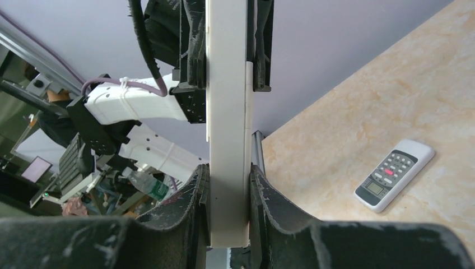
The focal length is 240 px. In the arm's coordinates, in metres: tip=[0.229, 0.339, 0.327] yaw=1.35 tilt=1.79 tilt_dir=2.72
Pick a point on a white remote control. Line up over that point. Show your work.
White remote control: at (411, 154)
Going straight down, the gripper lands: below the picture
Offset right in the picture ≈ 0.121 m
Offset up in the picture ≈ 0.190 m
Picture right, in the arm's axes = (cos(yaw), sin(yaw)) = (cos(1.35), sin(1.35)) = (0.219, 0.976)
Picture up, in the arm's axes = (-sin(yaw), cos(yaw)) = (-0.976, 0.219)
Move = offset right · picture right + offset up · picture up = 0.121 · (0.219, 0.976) + 0.190 · (-0.976, 0.219) = (-0.159, 0.160) m
Goal = tip + move = (0.229, 0.339) + (-0.159, 0.160) = (0.070, 0.499) m
Length of the move = √((-0.159)² + 0.160²) = 0.226 m
Lined up already (within 0.02 m)? 0.226 ≥ 0.02, so no
